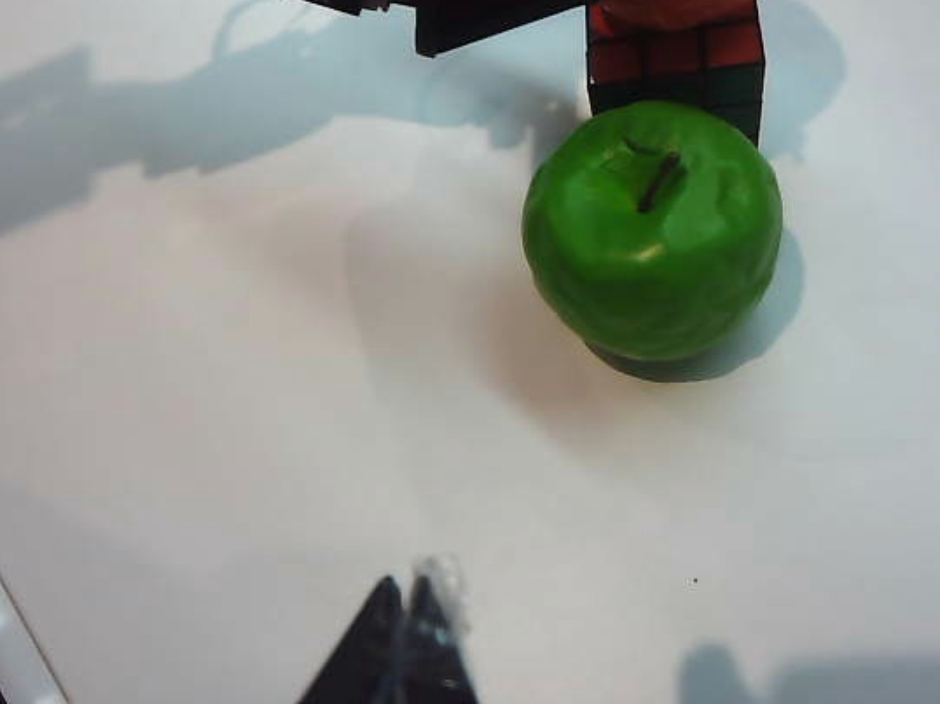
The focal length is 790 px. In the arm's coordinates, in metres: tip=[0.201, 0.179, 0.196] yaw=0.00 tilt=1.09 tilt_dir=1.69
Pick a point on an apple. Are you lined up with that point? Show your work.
Apple: at (654, 215)
Going straight down, the gripper lands at: (586, 685)
Offset right in the picture ≈ 0.035 m
Offset up in the picture ≈ 0.115 m
Picture right, in the arm's axes = (cos(yaw), sin(yaw)) = (cos(0.00), sin(0.00)) = (1.000, 0.000)
Picture up, in the arm's axes = (-sin(yaw), cos(yaw)) = (0.000, 1.000)
Move = offset right × picture right + offset up × picture up = 0.035 × (1.000, 0.000) + 0.115 × (0.000, 1.000) = (0.035, 0.115) m
Goal = tip + move = (0.201, 0.179) + (0.035, 0.115) = (0.236, 0.294) m
Length of the move = √(0.035² + 0.115²) = 0.120 m
Lined up (within 0.02 m)? 0.120 ≥ 0.02, so no
